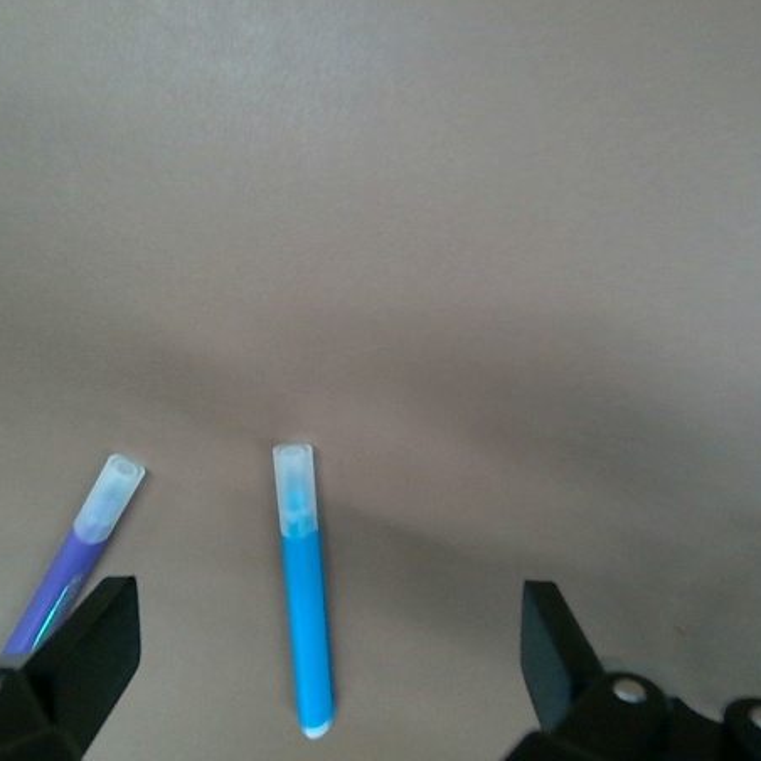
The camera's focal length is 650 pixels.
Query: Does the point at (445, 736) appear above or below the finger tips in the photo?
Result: below
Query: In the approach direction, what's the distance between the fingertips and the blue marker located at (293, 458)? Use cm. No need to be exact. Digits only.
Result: 10
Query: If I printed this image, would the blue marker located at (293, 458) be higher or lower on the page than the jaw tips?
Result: higher
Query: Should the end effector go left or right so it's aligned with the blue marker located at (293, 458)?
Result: left
